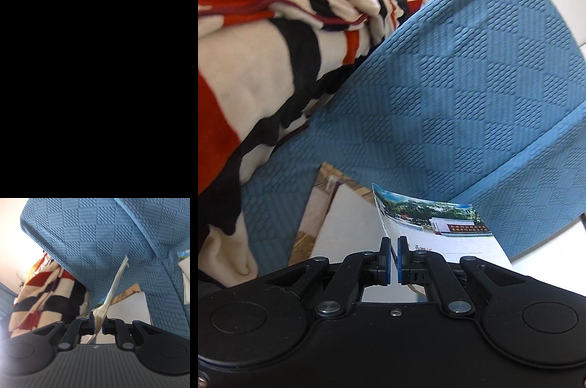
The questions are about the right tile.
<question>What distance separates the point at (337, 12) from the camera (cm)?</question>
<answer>27.5 cm</answer>
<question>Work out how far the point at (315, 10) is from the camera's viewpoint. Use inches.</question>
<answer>8.8 in</answer>
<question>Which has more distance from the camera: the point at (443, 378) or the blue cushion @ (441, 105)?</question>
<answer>the blue cushion @ (441, 105)</answer>
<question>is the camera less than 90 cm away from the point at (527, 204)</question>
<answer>yes</answer>
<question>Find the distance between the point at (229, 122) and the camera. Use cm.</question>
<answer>13.2 cm</answer>
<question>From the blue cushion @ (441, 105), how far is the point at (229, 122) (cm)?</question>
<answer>36.6 cm</answer>
